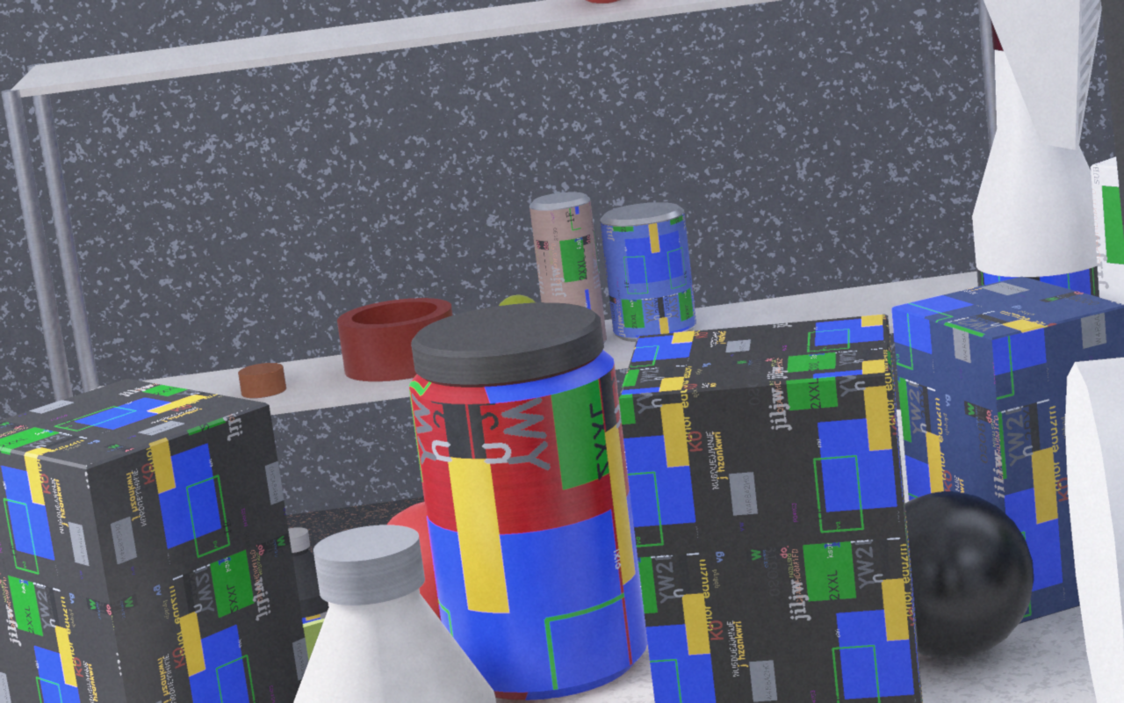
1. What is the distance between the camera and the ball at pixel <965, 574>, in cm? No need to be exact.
From the viewpoint of this photo, the ball at pixel <965, 574> is 99 cm away.
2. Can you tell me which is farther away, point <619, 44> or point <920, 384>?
For point <619, 44> versus point <920, 384>, the deeper object is point <619, 44>.
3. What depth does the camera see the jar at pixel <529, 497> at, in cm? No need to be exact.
The jar at pixel <529, 497> appears at a camera distance of 101 cm.
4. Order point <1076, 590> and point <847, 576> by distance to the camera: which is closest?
In the comparison between point <1076, 590> and point <847, 576>, the closer to the camera is point <847, 576>.
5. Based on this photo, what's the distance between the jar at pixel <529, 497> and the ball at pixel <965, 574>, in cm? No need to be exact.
The ball at pixel <965, 574> lies at a distance from the jar at pixel <529, 497> of about 17 cm.
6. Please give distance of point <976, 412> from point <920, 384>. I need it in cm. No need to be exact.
The real-world distance between point <976, 412> and point <920, 384> is approximately 4 cm.
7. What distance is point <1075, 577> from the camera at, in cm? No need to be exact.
The z-distance from the camera to point <1075, 577> is 106 cm.
